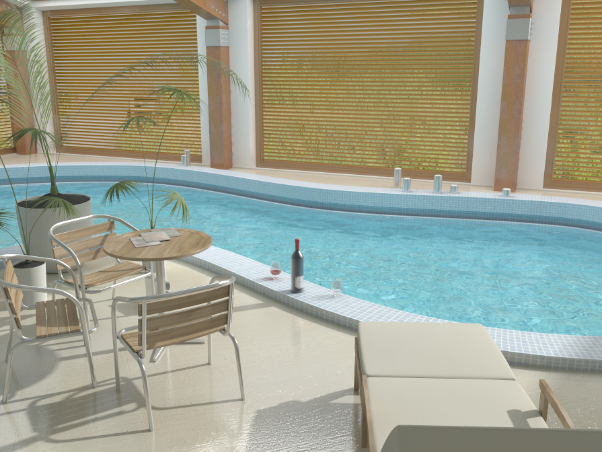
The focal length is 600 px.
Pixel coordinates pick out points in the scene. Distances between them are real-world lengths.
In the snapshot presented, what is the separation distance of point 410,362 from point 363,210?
6.00 metres

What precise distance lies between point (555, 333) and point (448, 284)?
4.11 feet

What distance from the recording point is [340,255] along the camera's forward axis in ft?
22.4

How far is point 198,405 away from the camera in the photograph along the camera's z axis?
3329mm

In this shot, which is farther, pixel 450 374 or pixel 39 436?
pixel 39 436

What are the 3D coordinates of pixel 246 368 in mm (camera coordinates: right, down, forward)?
(-342, 894, 3738)

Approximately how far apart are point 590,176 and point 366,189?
3.48 m

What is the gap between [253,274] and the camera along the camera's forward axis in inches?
205

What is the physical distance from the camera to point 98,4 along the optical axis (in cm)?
1161

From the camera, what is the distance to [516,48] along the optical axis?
850 cm

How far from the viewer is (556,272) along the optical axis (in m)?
6.29

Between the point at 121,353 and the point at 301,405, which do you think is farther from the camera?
the point at 121,353

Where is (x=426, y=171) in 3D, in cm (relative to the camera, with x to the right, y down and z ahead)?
(215, -94, 1025)

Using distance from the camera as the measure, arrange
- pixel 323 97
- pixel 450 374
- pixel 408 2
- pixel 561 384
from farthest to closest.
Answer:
1. pixel 323 97
2. pixel 408 2
3. pixel 561 384
4. pixel 450 374

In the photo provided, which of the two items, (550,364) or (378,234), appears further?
(378,234)

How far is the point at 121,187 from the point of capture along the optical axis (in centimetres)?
525

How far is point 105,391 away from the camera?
3.47 meters

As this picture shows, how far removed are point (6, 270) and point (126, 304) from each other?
4.43 feet

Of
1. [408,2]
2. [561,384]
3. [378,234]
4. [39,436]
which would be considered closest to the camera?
[39,436]

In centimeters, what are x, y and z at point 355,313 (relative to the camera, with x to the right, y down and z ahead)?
(40, 64, 438)

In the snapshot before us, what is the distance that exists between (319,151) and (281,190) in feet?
6.30

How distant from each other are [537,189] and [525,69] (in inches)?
71.3

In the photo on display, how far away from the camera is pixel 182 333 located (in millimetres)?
3205
